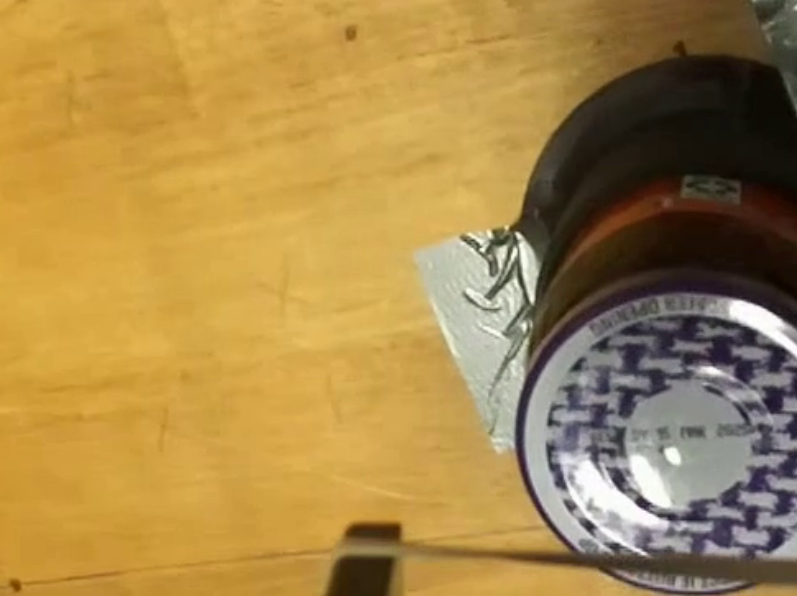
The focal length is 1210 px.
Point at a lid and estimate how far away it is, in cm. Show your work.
Pixel: (694, 411)
Endpoints: (687, 552), (697, 274)
Size in the image = √((697 − 687)² + (552 − 274)²) = 278 px
True size ≈ 5.6 cm
Distance = focal length × true size ÷ size in the image = 1210 × 5.6 ÷ 278 = 24.4 cm
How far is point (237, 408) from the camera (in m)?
0.40
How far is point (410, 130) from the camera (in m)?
0.35
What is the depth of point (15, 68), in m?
0.37
